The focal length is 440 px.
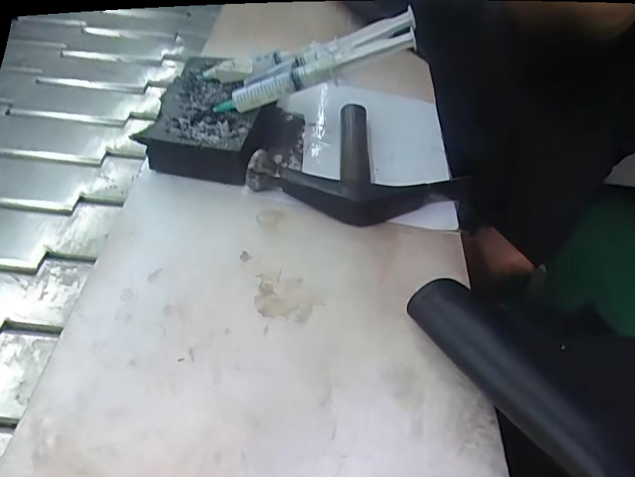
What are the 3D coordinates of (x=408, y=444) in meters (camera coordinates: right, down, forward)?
(0.048, 0.107, 0.227)

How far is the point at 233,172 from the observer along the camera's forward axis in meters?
0.326

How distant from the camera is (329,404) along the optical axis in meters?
0.237

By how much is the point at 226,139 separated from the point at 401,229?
0.147m

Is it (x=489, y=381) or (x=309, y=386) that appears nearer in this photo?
(x=489, y=381)

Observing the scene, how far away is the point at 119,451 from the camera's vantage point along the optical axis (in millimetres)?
213

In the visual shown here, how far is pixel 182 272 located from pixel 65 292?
0.111 metres

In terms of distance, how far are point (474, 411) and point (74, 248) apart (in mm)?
320

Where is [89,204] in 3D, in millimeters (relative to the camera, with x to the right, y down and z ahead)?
(-204, -31, 388)

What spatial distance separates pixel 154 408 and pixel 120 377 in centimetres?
2.7

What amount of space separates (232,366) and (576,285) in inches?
62.14

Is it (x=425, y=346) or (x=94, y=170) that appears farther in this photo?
(x=94, y=170)

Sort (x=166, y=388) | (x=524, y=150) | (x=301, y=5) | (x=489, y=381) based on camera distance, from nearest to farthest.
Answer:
1. (x=489, y=381)
2. (x=166, y=388)
3. (x=301, y=5)
4. (x=524, y=150)

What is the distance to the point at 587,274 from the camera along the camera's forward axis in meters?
1.495

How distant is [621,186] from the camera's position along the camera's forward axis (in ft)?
4.413

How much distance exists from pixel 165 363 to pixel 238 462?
0.223 feet

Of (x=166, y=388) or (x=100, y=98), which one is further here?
(x=100, y=98)

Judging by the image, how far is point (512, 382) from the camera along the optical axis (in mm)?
206

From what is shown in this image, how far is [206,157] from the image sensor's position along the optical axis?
0.319 m

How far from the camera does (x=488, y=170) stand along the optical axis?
72.6 cm

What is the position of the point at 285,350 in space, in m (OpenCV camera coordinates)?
(-0.019, 0.066, 0.255)

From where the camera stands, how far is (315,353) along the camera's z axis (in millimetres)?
255

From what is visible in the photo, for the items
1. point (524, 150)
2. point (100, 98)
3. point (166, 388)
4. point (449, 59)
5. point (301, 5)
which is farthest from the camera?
point (524, 150)
